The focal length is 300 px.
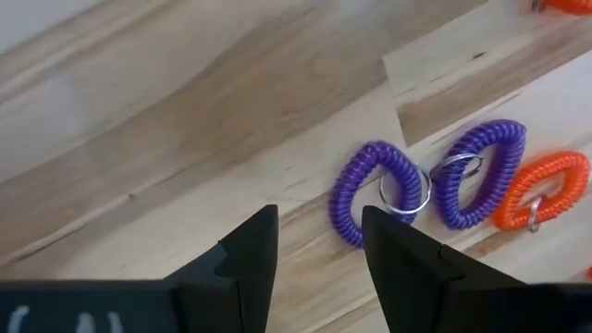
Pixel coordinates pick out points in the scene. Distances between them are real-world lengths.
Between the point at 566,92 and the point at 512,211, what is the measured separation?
69 mm

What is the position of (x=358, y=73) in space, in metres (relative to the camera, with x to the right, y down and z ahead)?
(0.024, -0.039, 0.121)

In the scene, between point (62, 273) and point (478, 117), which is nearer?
point (62, 273)

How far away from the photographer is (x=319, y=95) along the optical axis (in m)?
0.121

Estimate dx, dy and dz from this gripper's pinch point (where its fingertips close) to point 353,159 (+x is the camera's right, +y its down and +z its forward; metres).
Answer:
(0.015, -0.024, 0.028)

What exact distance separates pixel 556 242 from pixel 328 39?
23.5cm

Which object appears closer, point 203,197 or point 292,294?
point 203,197

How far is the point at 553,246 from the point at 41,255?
1.030 ft

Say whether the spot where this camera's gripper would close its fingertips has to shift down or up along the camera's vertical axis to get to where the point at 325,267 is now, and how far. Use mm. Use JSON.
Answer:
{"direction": "down", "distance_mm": 36}

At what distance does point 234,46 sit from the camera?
0.105 metres

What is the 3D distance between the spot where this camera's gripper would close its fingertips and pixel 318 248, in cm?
5.5

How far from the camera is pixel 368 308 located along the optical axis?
19.6cm

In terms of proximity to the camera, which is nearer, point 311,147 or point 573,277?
point 311,147

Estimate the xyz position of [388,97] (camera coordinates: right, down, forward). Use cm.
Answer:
(3.9, -3.1, 12.9)

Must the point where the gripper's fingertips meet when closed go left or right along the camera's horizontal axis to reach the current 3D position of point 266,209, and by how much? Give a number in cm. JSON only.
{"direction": "left", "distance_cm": 2.1}

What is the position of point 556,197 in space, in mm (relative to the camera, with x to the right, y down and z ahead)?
(152, 16, 175)

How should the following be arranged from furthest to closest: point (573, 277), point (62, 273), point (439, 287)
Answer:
1. point (573, 277)
2. point (62, 273)
3. point (439, 287)

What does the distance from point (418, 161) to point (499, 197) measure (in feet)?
0.182

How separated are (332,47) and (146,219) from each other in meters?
0.103

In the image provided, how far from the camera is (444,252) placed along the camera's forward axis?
0.233 ft

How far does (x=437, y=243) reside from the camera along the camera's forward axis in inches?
3.02

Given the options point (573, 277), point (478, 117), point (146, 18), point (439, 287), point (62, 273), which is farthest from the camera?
point (573, 277)

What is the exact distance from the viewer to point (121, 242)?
128 mm

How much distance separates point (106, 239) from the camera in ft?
0.410

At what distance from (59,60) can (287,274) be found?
0.133 m

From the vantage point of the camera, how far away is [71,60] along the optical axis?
0.309 ft

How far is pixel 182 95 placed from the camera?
108 millimetres
